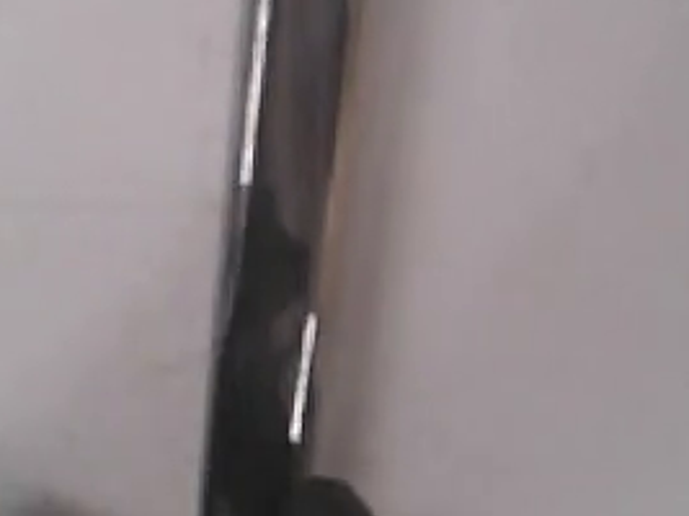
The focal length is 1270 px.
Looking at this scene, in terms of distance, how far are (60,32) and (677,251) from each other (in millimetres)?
71

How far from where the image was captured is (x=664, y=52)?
0.461 feet

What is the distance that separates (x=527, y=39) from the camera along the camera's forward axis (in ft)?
0.445

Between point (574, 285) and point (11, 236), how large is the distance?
61 mm

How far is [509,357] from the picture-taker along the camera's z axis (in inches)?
5.62

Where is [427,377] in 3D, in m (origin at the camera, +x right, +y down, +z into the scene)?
(0.009, 0.013, 0.141)

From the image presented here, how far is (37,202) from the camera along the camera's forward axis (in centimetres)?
12.5

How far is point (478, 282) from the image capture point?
0.459 feet

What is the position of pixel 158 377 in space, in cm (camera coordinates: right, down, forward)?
(-1.9, 1.3, 13.1)

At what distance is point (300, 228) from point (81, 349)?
26mm

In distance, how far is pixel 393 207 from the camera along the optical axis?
0.445 feet

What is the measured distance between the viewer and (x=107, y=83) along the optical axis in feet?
0.407

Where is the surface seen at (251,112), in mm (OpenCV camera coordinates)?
(-9, -14, 124)

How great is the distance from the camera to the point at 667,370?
0.149 meters

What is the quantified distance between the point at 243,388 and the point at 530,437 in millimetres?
35

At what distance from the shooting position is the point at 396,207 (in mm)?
136

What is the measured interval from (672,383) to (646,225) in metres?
0.019

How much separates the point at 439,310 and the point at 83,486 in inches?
1.67
